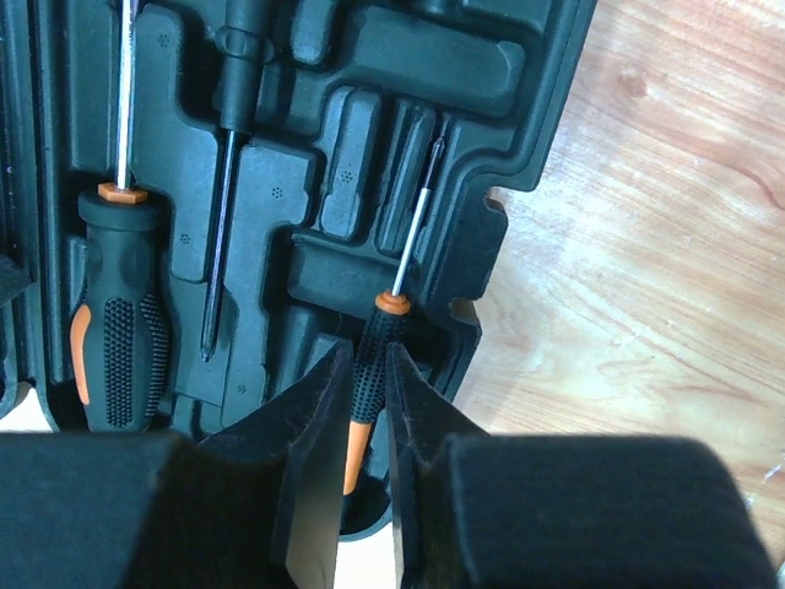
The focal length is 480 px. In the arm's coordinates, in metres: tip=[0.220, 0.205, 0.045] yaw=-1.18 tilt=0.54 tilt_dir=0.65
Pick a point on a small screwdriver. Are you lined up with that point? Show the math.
Small screwdriver: pixel (385, 325)
Spot straight below the gripper: (368, 353)
Offset right in the image ~ 0.005 m
Offset up in the image ~ 0.011 m
Image right, in the arm's axes = (cos(yaw), sin(yaw)) = (cos(-1.18), sin(-1.18)) = (0.381, -0.925)
Image up, in the arm's axes = (-sin(yaw), cos(yaw)) = (0.925, 0.381)
Move = offset right * image right + offset up * image up = 0.005 * (0.381, -0.925) + 0.011 * (0.925, 0.381) = (0.012, 0.000) m
Goal = tip + move = (0.220, 0.205) + (0.012, 0.000) = (0.232, 0.205) m
Length of the move = sqrt(0.012**2 + 0.000**2) = 0.012 m
Lined up (within 0.02 m)? 0.012 < 0.02, so yes
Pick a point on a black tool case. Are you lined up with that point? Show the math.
Black tool case: pixel (363, 74)
Spot straight below the gripper: (368, 353)
Offset right in the image ~ -0.001 m
Offset up in the image ~ 0.081 m
Image right, in the arm's axes = (cos(yaw), sin(yaw)) = (cos(-1.18), sin(-1.18)) = (0.381, -0.925)
Image up, in the arm's axes = (-sin(yaw), cos(yaw)) = (0.925, 0.381)
Move = offset right * image right + offset up * image up = -0.001 * (0.381, -0.925) + 0.081 * (0.925, 0.381) = (0.075, 0.032) m
Goal = tip + move = (0.220, 0.205) + (0.075, 0.032) = (0.295, 0.237) m
Length of the move = sqrt(0.075**2 + 0.032**2) = 0.082 m
Lined up (within 0.02 m)? 0.082 >= 0.02, so no
